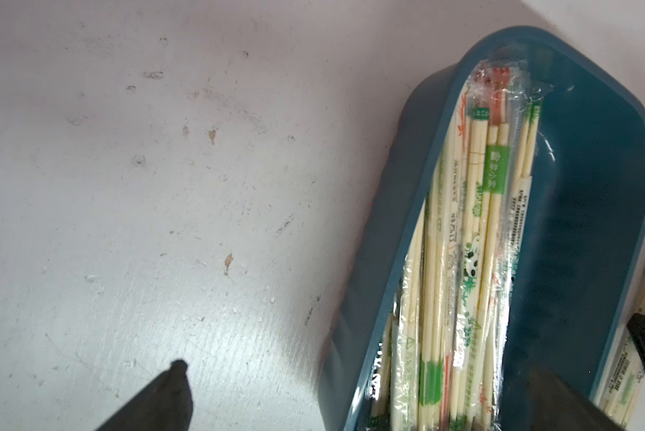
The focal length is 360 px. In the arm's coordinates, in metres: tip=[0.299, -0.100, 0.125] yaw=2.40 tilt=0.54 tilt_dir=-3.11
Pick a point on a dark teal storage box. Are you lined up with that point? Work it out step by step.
Dark teal storage box: pixel (596, 166)
Going straight down, the gripper lands at: (273, 267)
Gap right in the image ≈ 0.215 m
Gap up in the image ≈ 0.050 m
Image right, in the arm's axes = (cos(yaw), sin(yaw)) = (cos(2.40), sin(2.40)) = (-0.737, 0.675)
Image up, in the arm's axes = (-sin(yaw), cos(yaw)) = (-0.675, -0.737)
Move = gap right * image right + gap up * image up = 0.215 * (-0.737, 0.675) + 0.050 * (-0.675, -0.737) = (-0.192, 0.108) m
Goal = tip + move = (0.299, -0.100) + (-0.192, 0.108) = (0.107, 0.008) m
Length of the move = sqrt((-0.192)^2 + 0.108^2) = 0.220 m
Lined up (within 0.02 m)? 0.220 >= 0.02, so no
